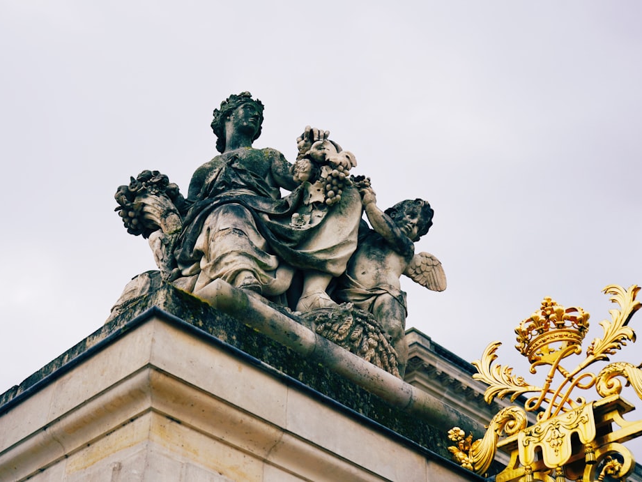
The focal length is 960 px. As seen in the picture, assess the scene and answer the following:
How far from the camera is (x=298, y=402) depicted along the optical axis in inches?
250

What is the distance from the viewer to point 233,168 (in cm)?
991

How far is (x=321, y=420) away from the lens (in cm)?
640

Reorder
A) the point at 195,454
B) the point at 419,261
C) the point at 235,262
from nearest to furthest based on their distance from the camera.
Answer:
the point at 195,454 < the point at 235,262 < the point at 419,261

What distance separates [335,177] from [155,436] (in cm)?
383

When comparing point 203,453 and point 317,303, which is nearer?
point 203,453

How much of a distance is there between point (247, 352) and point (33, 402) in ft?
4.94

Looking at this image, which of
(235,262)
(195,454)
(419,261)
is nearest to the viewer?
(195,454)

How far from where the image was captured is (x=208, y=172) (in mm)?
10154

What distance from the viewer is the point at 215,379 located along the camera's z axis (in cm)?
596

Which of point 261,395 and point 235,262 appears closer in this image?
point 261,395

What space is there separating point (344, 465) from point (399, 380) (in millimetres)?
1284

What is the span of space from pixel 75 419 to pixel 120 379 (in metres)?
0.48

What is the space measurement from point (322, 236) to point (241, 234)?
874 mm

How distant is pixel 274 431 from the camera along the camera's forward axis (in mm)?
6054

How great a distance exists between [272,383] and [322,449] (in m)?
0.54

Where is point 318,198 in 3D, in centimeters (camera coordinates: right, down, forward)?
(-3, -39, 891)

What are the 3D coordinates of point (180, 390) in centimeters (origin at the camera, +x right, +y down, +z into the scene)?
(-84, 89, 574)

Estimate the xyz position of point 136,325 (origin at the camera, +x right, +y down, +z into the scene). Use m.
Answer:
(-1.15, 0.53, 6.01)

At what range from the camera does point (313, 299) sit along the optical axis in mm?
8414

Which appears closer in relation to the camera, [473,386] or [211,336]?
[211,336]

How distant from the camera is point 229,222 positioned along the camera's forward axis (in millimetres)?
8420

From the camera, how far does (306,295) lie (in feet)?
28.0
